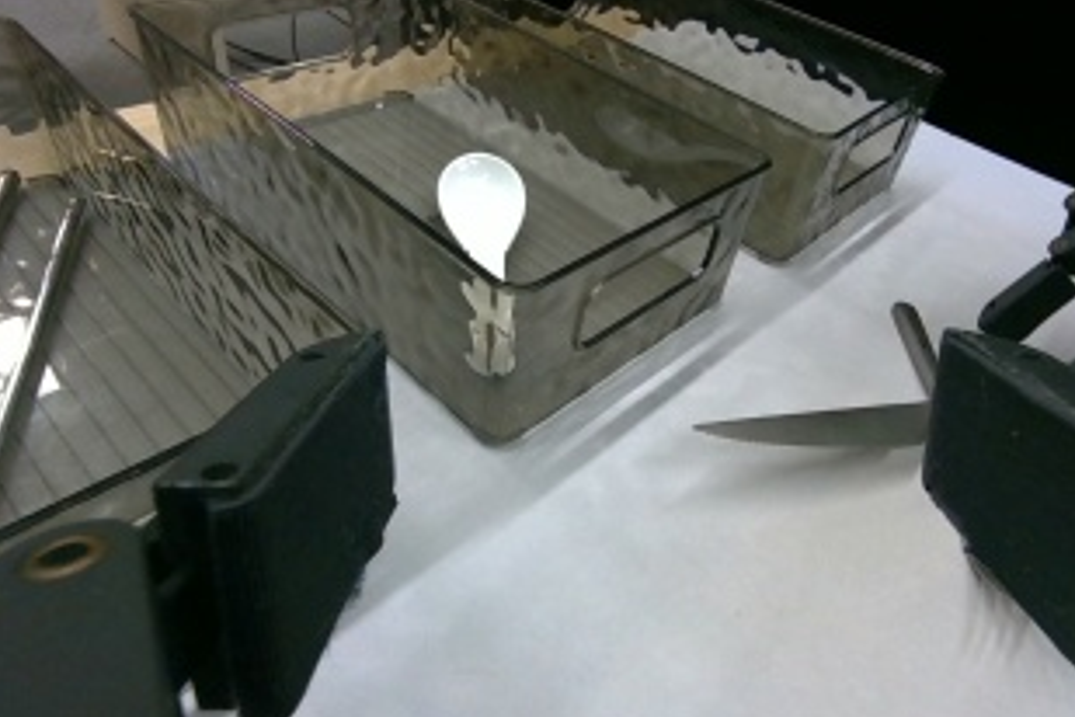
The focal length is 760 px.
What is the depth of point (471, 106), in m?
0.44
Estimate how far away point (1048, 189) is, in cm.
52.1
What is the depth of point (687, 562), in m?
0.25
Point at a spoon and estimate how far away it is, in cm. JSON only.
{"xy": [481, 189], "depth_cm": 36.6}
